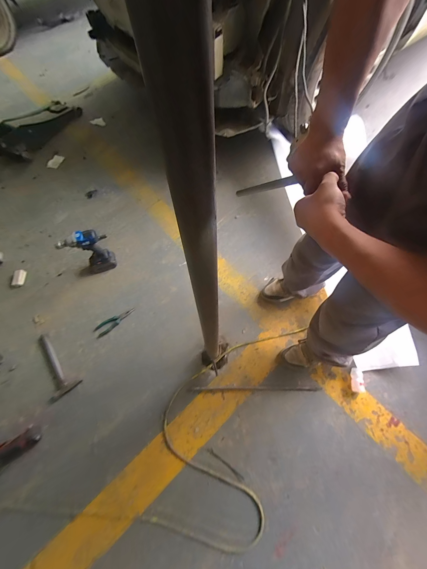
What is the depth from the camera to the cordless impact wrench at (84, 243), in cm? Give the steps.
Opposite edges: (71, 234), (116, 267)
Actual size across the view ≈ 25.9 cm
Apparent size = √((116 - 71)² + (267 - 234)²) = 56 px
Focal length ≈ 220 px
Distance from the camera = focal length · actual size / apparent size = 220 · 25.9 / 56 = 101.8 cm
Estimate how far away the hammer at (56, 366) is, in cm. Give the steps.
Opposite edges: (39, 337), (77, 386)
Actual size across the view ≈ 27.0 cm
Apparent size = √((77 - 39)² + (386 - 337)²) = 62 px
Distance from the camera = focal length · actual size / apparent size = 220 · 27.0 / 62 = 95.8 cm
